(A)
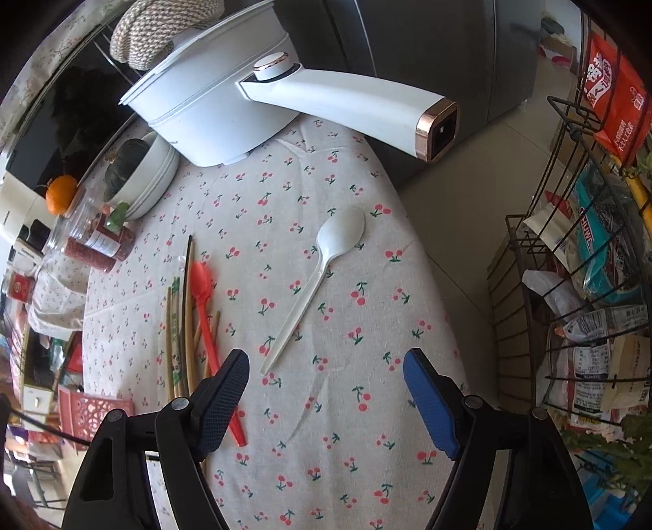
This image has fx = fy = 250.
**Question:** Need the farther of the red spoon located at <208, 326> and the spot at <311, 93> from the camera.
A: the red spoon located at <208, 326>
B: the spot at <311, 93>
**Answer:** A

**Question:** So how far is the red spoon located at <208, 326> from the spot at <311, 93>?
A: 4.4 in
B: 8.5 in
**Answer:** B

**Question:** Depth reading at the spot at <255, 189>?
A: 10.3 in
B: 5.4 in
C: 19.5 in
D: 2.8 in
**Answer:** A

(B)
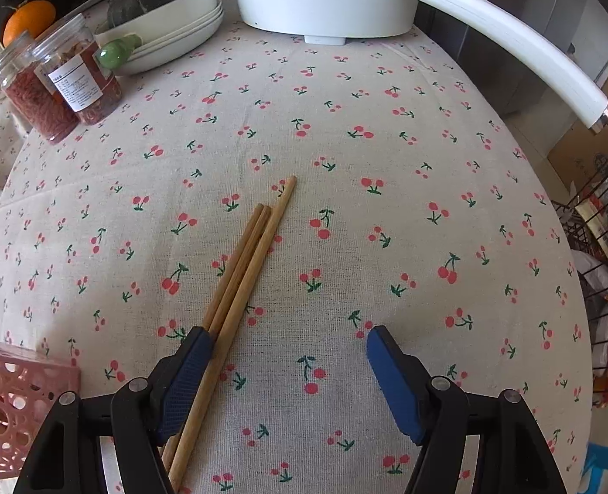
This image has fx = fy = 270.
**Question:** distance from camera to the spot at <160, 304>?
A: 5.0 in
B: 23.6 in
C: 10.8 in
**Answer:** A

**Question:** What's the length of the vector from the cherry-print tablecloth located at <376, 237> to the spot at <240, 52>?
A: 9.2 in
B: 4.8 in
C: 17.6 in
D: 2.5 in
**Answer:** A

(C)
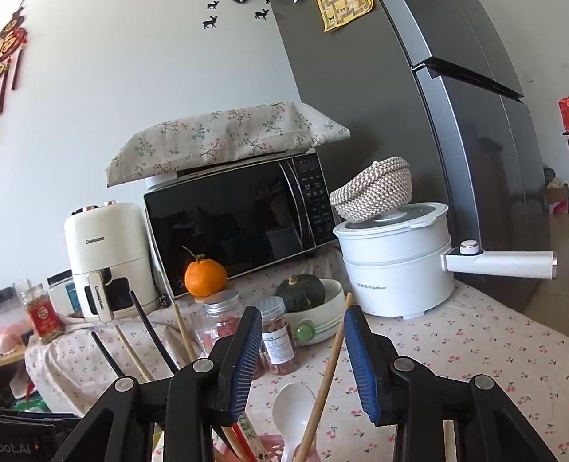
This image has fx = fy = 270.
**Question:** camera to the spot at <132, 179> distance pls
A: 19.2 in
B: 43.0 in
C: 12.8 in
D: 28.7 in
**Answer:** A

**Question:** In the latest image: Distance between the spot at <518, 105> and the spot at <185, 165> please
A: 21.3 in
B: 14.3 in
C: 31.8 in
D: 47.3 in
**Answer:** D

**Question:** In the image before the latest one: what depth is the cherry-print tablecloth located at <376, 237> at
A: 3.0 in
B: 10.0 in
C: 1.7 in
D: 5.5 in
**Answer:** D

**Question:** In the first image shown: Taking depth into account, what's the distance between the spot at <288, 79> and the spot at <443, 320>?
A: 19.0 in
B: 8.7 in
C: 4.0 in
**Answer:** B

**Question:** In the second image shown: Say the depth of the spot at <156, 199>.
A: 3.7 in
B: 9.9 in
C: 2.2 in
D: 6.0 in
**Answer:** D

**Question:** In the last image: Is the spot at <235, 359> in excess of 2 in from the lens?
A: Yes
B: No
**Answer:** A

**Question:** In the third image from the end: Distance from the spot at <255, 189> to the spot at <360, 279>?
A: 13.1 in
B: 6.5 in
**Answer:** B

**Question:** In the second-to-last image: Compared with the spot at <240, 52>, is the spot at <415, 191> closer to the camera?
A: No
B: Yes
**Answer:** B

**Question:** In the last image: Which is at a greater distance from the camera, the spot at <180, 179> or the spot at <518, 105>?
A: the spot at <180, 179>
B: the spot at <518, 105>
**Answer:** B

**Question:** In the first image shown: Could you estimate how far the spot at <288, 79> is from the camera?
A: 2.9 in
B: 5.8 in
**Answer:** B

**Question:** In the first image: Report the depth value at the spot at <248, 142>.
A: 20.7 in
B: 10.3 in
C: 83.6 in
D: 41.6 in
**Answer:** B

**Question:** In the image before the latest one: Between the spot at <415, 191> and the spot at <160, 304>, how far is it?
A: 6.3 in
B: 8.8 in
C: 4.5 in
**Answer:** A

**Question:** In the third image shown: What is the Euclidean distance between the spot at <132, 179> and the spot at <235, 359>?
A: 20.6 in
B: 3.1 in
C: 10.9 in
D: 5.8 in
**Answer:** A

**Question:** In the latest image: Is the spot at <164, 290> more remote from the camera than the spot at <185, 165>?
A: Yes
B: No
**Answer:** A

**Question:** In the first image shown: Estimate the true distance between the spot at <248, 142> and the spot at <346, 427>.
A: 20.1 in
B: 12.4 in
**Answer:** B

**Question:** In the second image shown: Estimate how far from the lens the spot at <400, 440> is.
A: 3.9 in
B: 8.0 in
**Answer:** A

